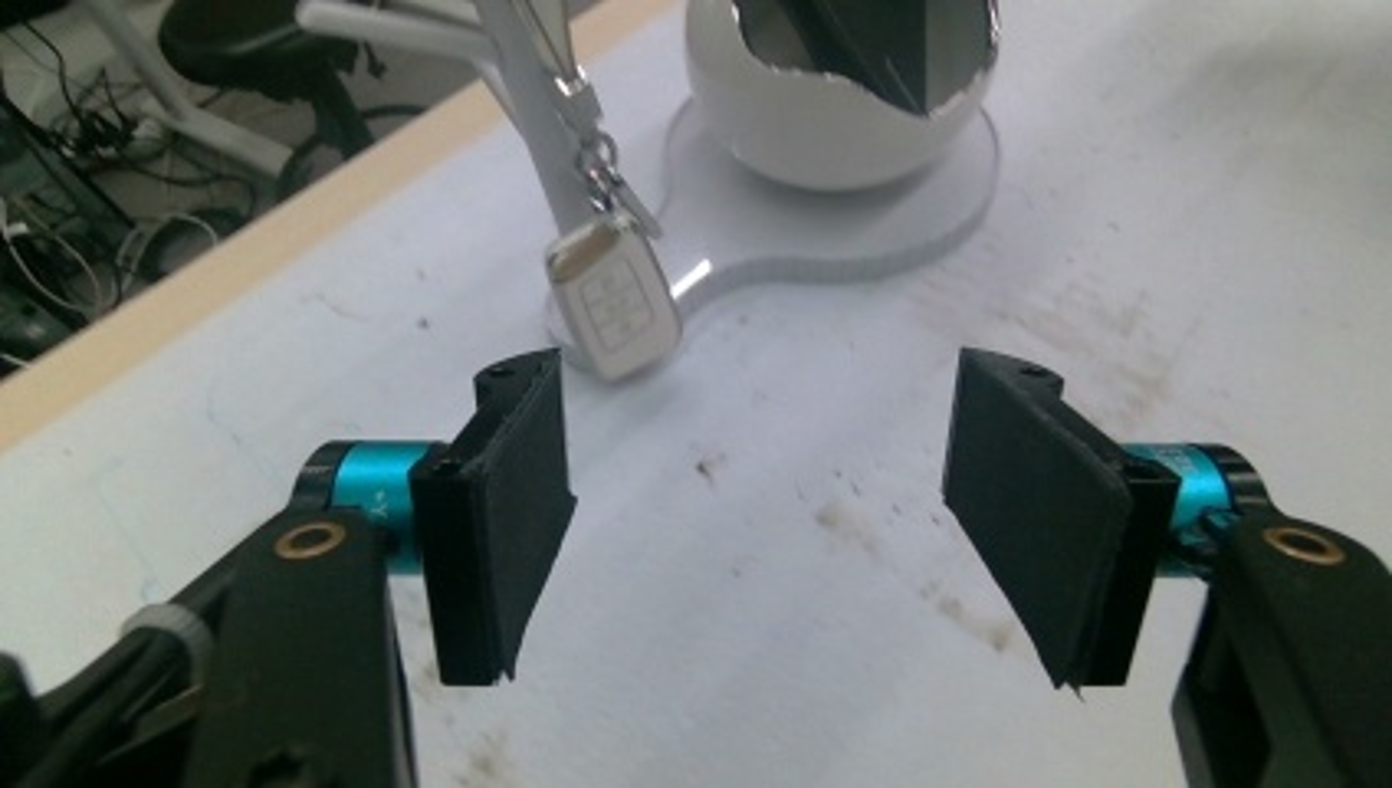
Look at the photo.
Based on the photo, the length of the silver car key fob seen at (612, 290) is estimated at 6 cm.
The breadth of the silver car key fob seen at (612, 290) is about 4 cm.
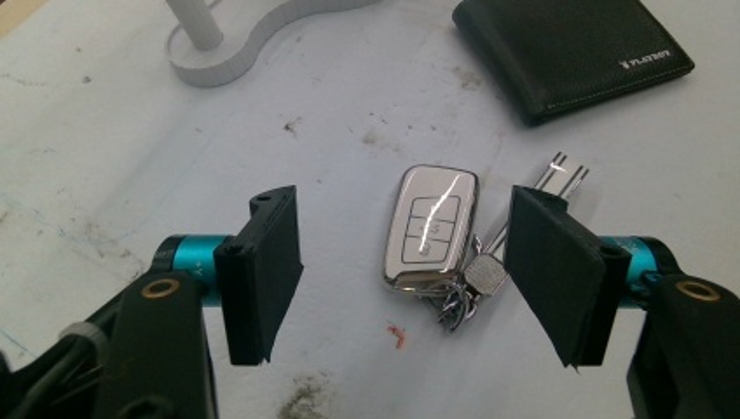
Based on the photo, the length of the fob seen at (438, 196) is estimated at 6 cm.
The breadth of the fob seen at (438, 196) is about 4 cm.
